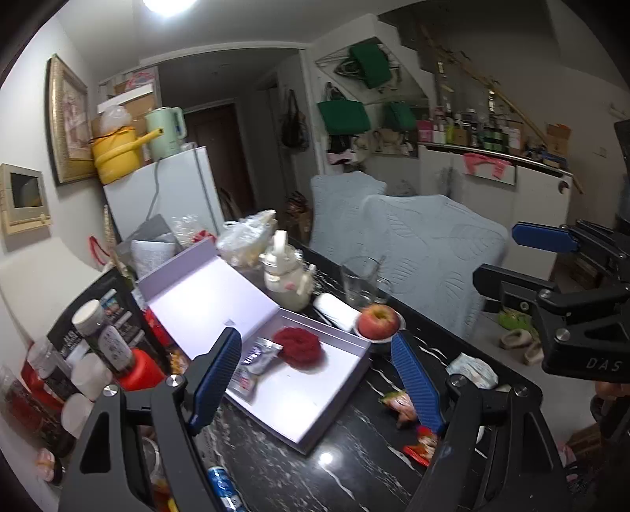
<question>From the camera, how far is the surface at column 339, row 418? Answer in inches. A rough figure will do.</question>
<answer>I'd estimate 13 inches.</answer>
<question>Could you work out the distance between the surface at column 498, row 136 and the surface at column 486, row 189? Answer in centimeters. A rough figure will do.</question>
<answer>Roughly 38 centimeters.</answer>
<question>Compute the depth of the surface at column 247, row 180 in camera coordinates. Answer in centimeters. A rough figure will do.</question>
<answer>Approximately 376 centimeters.</answer>
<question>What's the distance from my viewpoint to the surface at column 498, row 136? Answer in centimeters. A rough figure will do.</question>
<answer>I'd estimate 102 centimeters.</answer>
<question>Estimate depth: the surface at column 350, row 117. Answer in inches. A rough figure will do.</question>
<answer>Estimated at 69 inches.</answer>
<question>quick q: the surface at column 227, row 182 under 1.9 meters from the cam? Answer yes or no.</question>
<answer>no</answer>
